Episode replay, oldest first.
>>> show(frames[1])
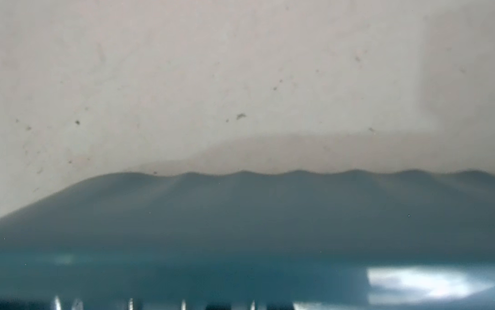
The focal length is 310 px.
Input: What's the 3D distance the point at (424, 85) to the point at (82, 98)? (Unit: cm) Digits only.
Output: 10.3
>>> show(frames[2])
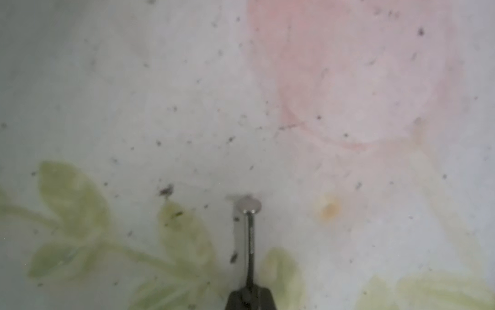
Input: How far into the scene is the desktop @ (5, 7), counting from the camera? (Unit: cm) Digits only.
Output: 6.9
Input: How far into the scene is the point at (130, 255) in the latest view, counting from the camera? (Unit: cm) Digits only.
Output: 9.2
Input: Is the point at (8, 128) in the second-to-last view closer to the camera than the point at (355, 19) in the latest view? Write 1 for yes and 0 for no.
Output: 0
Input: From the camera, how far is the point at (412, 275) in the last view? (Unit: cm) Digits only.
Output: 10.5
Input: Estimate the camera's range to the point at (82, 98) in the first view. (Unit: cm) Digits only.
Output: 9.6
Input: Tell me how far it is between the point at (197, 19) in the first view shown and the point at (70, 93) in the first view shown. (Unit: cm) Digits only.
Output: 4.6
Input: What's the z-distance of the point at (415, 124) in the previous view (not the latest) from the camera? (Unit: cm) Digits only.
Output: 9.0
